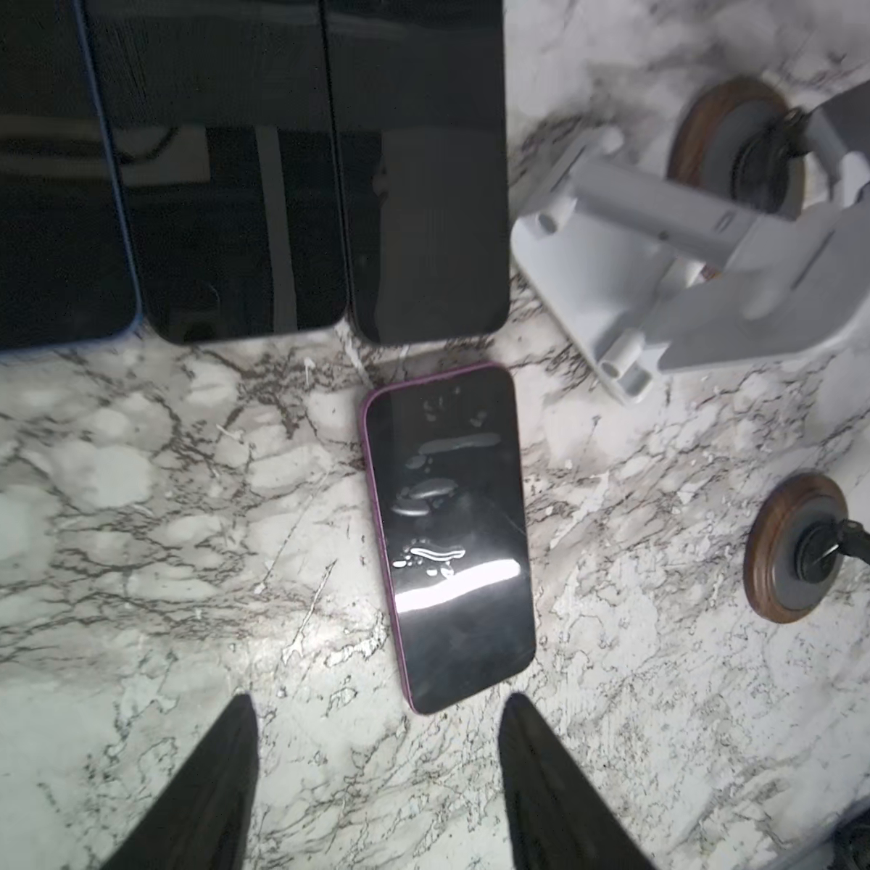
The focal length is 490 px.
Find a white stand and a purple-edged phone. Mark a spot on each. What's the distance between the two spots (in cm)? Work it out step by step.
White stand: pixel (594, 206), depth ≈ 18.8 cm
Purple-edged phone: pixel (439, 433), depth ≈ 20.3 cm
Gap across the image ≈ 10.0 cm
Depth gap = 20.3 − 18.8 = 1.5 cm
Total distance = √(gap across the image² + depth gap²) = √(10.0² + 1.5²) = 10.1 cm
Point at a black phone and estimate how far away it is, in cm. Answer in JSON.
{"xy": [415, 52], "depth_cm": 17.7}
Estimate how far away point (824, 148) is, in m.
0.191
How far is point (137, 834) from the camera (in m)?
0.064
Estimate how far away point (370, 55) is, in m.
0.172
